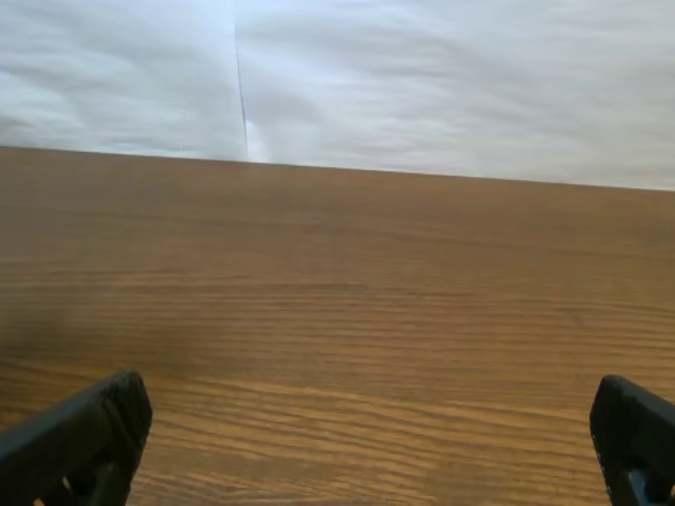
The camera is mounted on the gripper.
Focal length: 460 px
What's the camera's distance to the spot at [356, 471] (millimeters)? Answer: About 263 mm
Point to a pale wall, then give the depth in millimeters. (Use n/a if it's out of view.) Answer: [484, 85], 556 mm
What is the depth value of the spot at [78, 24] (millimeters)? Answer: About 599 mm
